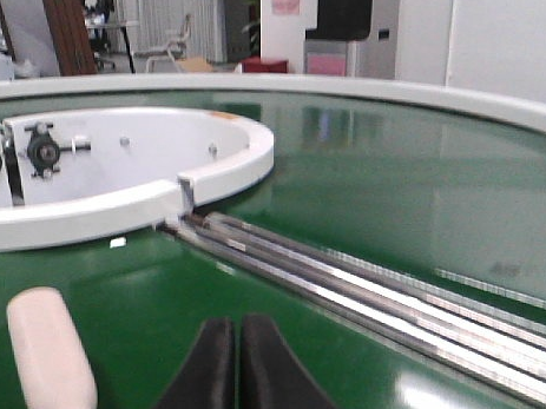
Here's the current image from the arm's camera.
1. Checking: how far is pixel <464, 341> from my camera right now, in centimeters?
45.1
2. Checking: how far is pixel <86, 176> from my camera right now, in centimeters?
111.7
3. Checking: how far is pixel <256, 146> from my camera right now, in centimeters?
85.0
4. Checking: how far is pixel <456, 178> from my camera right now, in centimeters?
83.6
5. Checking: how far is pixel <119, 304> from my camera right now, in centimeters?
49.8
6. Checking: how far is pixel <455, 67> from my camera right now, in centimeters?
336.7
